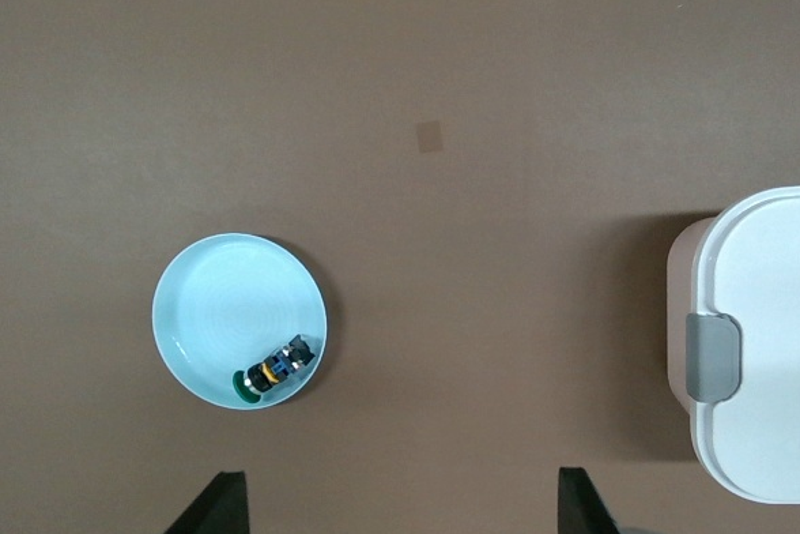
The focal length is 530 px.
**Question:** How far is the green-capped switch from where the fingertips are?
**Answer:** approx. 39.1 cm

